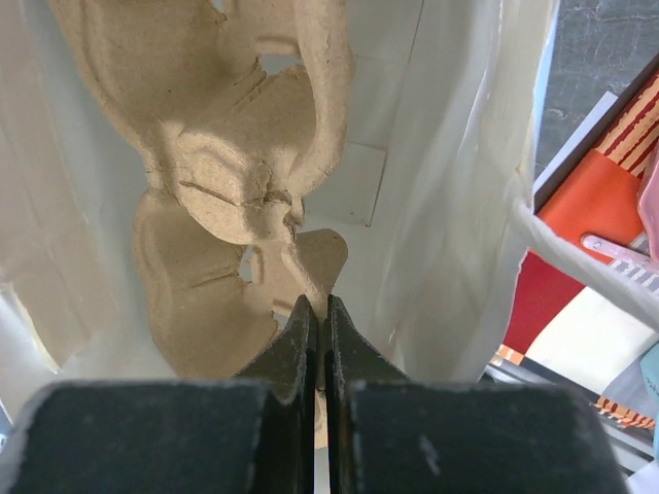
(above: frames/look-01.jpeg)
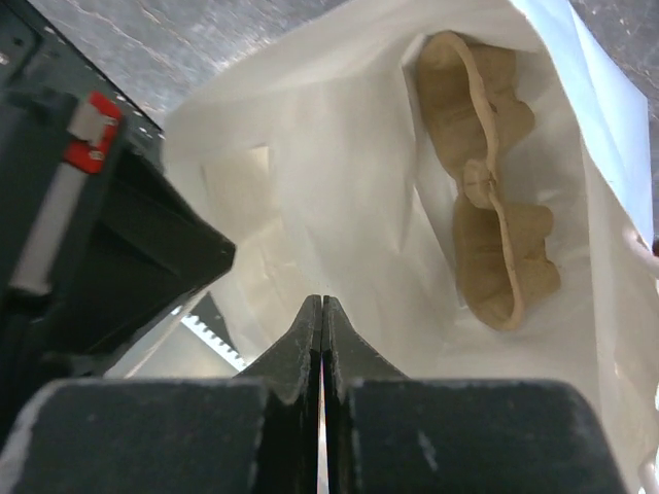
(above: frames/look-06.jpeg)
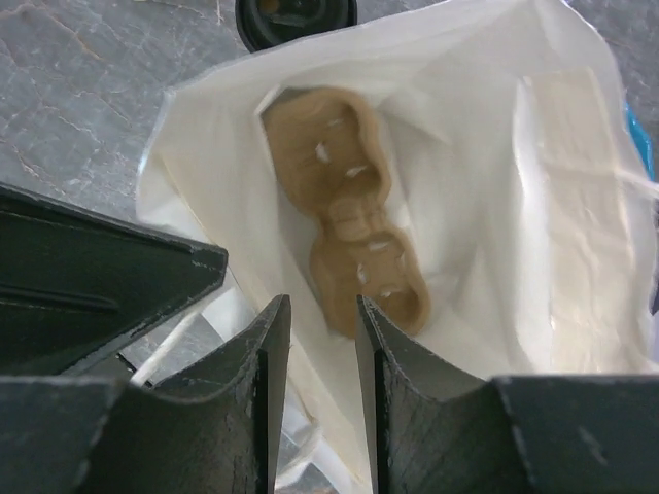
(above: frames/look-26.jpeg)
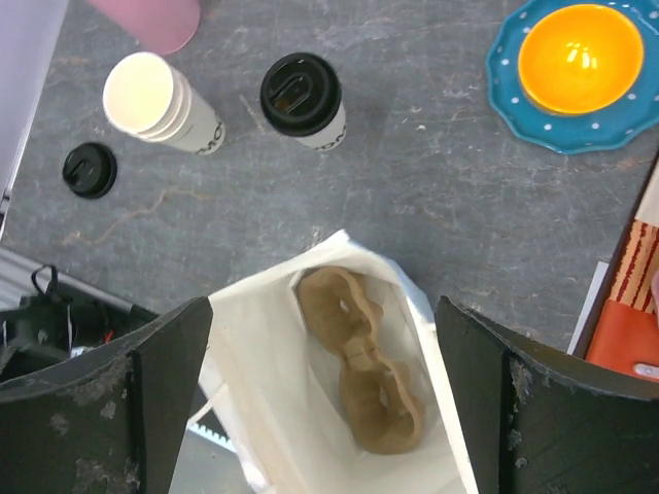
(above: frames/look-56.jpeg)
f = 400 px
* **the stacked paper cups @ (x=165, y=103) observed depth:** 42.6 cm
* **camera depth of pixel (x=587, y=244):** 45.2 cm
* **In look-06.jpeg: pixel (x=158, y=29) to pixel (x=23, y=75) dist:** 12.6 cm
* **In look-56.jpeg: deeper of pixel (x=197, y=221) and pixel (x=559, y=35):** pixel (x=197, y=221)
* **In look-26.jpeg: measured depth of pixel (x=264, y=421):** 9.2 cm
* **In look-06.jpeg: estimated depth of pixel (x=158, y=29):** 33.8 cm
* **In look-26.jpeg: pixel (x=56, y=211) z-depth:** 10.1 cm
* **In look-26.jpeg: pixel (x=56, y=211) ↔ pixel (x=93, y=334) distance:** 3.4 cm
